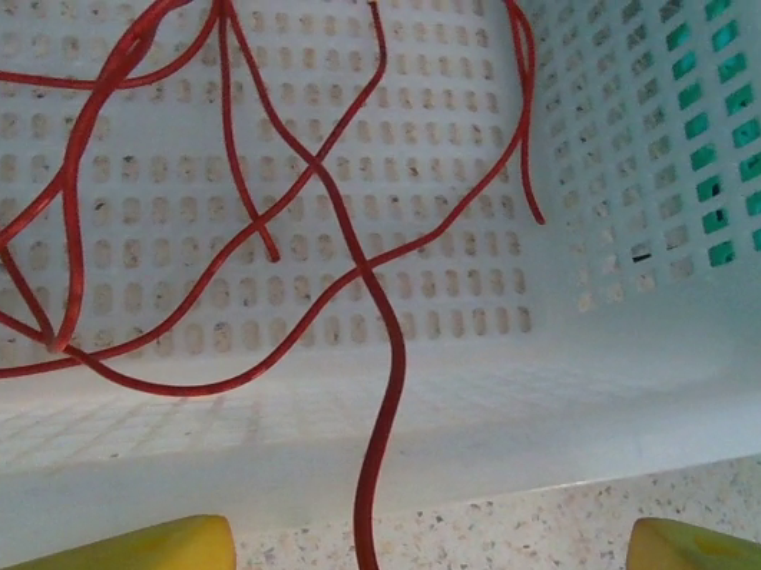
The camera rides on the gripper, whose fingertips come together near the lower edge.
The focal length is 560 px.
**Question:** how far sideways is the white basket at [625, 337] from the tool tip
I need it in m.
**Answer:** 0.065m right.

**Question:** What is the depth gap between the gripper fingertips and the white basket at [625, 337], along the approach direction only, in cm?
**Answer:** 9.8cm.

